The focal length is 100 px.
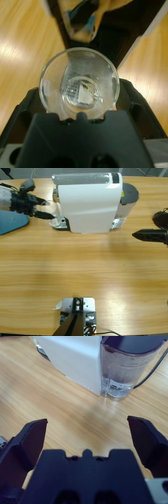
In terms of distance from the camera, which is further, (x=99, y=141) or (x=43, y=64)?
(x=43, y=64)

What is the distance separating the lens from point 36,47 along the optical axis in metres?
0.234

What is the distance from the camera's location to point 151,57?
0.709 feet

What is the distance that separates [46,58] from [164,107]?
24.9cm

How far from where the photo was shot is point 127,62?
0.215 meters

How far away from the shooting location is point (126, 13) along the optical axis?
0.284 ft

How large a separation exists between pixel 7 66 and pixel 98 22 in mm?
220

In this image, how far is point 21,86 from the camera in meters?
0.210

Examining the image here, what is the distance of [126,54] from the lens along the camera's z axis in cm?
13.3

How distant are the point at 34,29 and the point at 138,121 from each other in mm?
279

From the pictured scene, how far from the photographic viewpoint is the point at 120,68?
0.696ft

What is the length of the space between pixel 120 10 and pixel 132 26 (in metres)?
0.019

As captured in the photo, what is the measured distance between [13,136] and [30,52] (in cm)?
21.2

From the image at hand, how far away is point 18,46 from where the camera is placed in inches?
9.33

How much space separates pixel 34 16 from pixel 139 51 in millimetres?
257

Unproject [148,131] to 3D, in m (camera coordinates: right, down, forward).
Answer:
(0.044, 0.032, 0.070)

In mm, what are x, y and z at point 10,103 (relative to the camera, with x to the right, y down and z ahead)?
(-148, 38, 201)

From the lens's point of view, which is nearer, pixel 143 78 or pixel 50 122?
pixel 50 122

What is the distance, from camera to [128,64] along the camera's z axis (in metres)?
0.214

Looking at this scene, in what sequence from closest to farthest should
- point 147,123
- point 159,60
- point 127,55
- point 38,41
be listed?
point 147,123
point 127,55
point 159,60
point 38,41

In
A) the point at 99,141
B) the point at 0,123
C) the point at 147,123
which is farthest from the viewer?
the point at 0,123

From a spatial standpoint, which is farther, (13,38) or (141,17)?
(13,38)

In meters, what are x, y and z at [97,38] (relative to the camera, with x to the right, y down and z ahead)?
(0.014, -0.050, 0.119)
